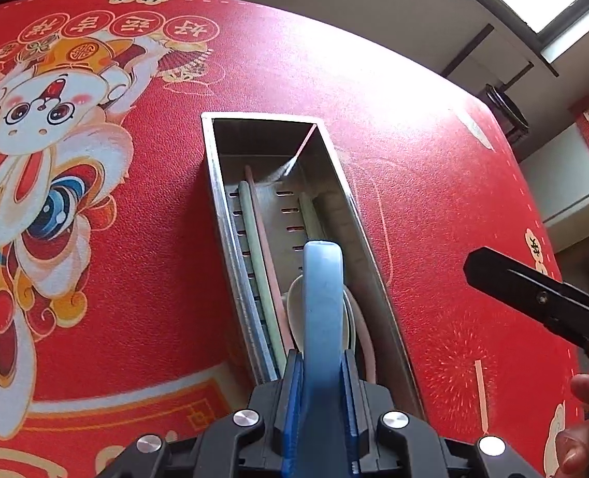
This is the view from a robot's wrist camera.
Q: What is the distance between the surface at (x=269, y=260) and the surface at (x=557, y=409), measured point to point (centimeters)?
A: 41.5 centimeters
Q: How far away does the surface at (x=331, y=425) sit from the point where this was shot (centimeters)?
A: 10.1 centimeters
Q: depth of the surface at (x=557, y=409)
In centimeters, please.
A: 26.6 centimeters
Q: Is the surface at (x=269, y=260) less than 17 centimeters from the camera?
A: no
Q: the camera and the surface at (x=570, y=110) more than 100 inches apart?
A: no
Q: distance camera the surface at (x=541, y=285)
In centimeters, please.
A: 9.3 centimeters
